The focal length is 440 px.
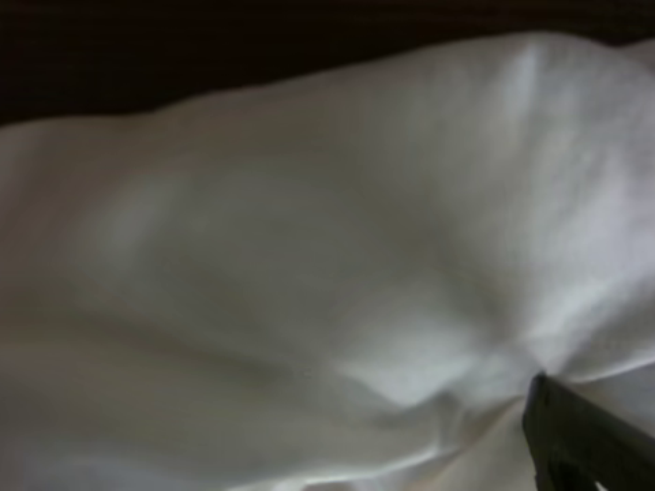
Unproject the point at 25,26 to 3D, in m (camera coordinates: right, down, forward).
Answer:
(-0.045, -0.033, 0.066)

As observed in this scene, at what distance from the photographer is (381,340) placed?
0.091m

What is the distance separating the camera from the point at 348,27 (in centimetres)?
7.3

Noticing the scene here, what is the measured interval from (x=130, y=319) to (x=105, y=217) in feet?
0.065

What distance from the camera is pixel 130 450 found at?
0.084 meters

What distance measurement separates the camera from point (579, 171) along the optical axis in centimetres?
8.6

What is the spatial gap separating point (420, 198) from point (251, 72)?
3.7cm

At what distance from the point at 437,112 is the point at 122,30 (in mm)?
53

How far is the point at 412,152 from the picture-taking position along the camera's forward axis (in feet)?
0.259

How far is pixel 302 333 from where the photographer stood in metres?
0.088

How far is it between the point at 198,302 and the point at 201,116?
0.109ft

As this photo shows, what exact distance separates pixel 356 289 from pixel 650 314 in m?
0.073

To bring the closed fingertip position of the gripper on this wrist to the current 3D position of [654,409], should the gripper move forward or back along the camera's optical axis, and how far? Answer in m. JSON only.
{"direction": "forward", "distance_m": 0.022}

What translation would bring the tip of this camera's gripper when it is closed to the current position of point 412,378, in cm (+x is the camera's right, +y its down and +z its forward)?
(1.9, -0.5, 0.2)

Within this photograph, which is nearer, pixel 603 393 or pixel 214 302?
pixel 214 302

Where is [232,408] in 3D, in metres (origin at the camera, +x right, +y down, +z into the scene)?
(-0.019, 0.032, 0.088)

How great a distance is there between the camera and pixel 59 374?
0.079 m

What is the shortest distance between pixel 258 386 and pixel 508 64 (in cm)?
7.6

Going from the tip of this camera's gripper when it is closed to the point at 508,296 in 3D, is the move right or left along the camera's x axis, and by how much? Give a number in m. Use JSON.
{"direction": "right", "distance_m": 0.038}

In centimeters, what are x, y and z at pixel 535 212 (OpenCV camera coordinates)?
(4.1, -0.7, 8.7)

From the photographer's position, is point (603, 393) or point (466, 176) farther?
point (603, 393)

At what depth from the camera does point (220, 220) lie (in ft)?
0.258

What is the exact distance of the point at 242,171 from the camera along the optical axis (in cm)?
7.6

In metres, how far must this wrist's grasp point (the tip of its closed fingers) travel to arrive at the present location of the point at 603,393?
0.074

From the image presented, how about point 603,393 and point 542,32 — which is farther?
point 603,393
